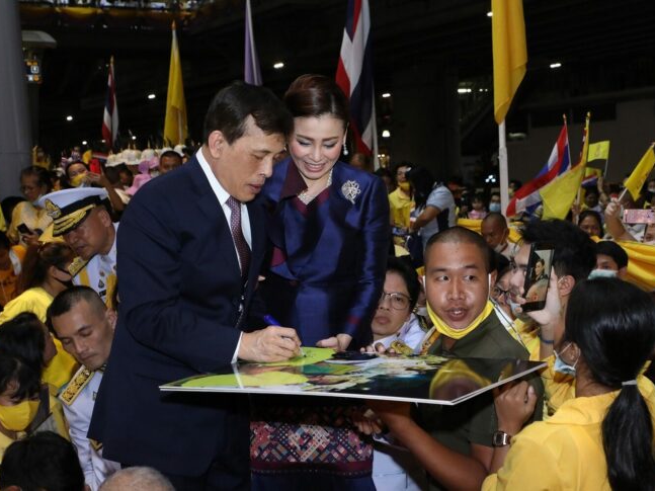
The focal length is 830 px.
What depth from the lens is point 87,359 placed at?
4.05 metres

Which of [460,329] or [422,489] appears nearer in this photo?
[460,329]

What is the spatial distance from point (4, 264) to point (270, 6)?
53.5 feet

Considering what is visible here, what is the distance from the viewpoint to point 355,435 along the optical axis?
319 cm

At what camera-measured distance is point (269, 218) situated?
3299 mm

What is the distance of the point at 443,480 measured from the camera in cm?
256

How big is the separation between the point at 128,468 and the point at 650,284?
476cm

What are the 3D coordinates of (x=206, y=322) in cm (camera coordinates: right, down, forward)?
(-38, 24, 261)

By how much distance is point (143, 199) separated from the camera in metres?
2.65

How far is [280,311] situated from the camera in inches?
132

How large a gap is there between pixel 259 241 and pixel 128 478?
90cm

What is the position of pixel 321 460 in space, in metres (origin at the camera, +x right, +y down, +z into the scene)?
(-0.02, 0.83, 3.21)

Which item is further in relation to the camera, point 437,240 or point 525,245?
point 525,245

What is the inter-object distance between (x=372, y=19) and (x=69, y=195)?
16.8 m

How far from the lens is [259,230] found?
9.61 feet

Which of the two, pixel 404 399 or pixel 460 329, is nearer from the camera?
pixel 404 399

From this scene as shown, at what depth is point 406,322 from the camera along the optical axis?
4.55 meters

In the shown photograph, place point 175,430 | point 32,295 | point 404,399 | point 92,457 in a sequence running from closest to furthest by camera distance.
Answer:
point 404,399 → point 175,430 → point 92,457 → point 32,295

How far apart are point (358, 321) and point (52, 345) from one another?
7.77 feet

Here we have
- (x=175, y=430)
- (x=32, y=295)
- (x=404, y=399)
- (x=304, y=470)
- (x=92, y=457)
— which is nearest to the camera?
(x=404, y=399)

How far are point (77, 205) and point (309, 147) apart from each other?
7.14ft

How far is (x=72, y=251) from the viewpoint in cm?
551

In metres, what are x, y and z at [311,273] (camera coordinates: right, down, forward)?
(-0.06, 0.11, 3.30)
